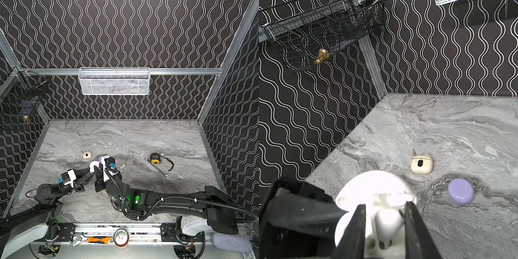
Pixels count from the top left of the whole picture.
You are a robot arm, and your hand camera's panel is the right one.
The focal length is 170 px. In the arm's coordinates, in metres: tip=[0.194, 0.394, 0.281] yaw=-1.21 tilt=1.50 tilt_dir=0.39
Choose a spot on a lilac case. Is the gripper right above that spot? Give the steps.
Lilac case: at (461, 191)
Going straight down, the gripper lands at: (382, 213)
Gap right in the image ~ 0.080 m
Gap up in the image ~ 0.169 m
Image right, in the arm's axes = (cos(yaw), sin(yaw)) = (cos(-1.21), sin(-1.21)) = (0.353, -0.936)
Image up, in the arm's axes = (-sin(yaw), cos(yaw)) = (0.936, 0.353)
Move = gap right * image right + gap up * image up = 0.080 * (0.353, -0.936) + 0.169 * (0.936, 0.353) = (0.186, -0.015) m
Target = tip + move = (0.194, 0.394) + (0.186, -0.015) = (0.380, 0.379) m
Distance to move = sqrt(0.186**2 + (-0.015)**2) = 0.187 m
Lined up (within 0.02 m)? 0.187 >= 0.02, so no
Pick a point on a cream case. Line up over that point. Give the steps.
Cream case: at (422, 165)
Going straight down, the gripper lands at: (382, 213)
Gap right in the image ~ 0.016 m
Gap up in the image ~ 0.247 m
Image right, in the arm's axes = (cos(yaw), sin(yaw)) = (cos(-1.21), sin(-1.21)) = (0.353, -0.936)
Image up, in the arm's axes = (-sin(yaw), cos(yaw)) = (0.936, 0.353)
Move = gap right * image right + gap up * image up = 0.016 * (0.353, -0.936) + 0.247 * (0.936, 0.353) = (0.237, 0.072) m
Target = tip + move = (0.194, 0.394) + (0.237, 0.072) = (0.431, 0.466) m
Distance to move = sqrt(0.237**2 + 0.072**2) = 0.248 m
Lined up already (within 0.02 m)? 0.248 >= 0.02, so no
